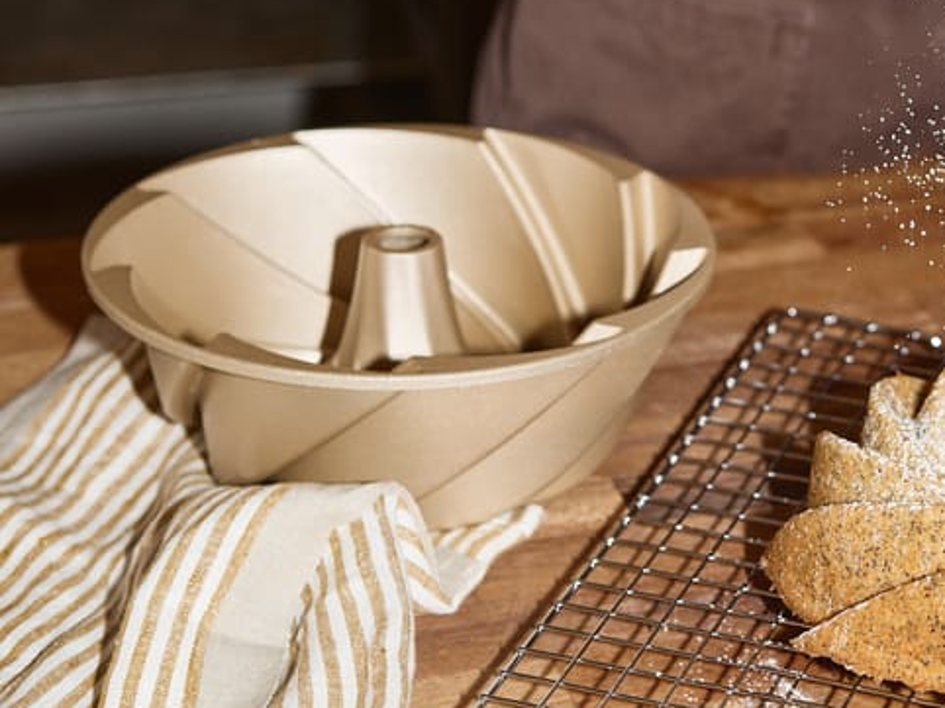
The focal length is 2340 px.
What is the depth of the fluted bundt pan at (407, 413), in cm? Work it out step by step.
Edge pixels: (85, 239), (659, 362)
Actual size ≈ 28.6 cm
Size in pixels = √((659 − 85)² + (362 − 239)²) = 587 px
Depth = focal length × actual size ÷ size in pixels = 2340 × 28.6 ÷ 587 = 114.0 cm
